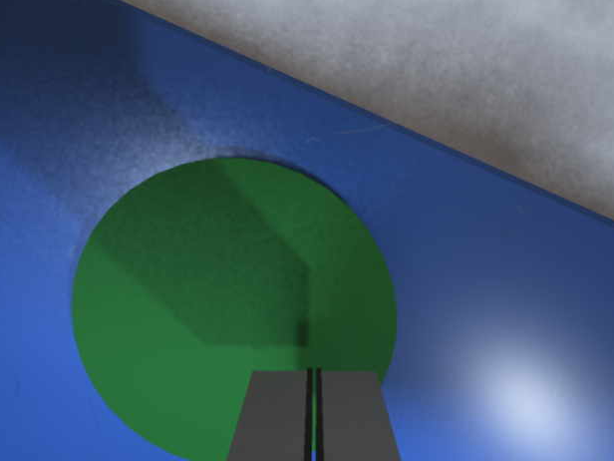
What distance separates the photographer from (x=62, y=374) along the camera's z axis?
0.131m

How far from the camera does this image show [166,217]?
11.8 cm

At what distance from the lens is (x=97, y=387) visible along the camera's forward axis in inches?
5.01

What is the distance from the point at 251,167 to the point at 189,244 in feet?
0.087

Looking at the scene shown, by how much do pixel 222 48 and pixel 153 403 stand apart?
0.326 ft

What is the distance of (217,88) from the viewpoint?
0.115 m

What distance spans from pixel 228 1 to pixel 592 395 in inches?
28.94

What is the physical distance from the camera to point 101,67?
0.115m

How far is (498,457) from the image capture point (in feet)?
0.433

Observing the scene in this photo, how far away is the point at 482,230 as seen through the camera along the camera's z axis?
12.0 centimetres

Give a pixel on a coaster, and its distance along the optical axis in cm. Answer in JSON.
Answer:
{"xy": [224, 297], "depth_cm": 12.1}

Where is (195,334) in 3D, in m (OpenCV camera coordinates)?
(-0.031, 0.029, 0.123)

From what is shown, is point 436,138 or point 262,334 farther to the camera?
point 436,138

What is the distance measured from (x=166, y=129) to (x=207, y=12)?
0.681 m

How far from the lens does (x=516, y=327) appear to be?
4.91 inches

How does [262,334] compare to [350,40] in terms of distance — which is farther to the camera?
[350,40]

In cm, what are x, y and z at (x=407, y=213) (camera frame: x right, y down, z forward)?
(2.7, -0.5, 12.0)

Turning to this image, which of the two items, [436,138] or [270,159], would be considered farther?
[436,138]
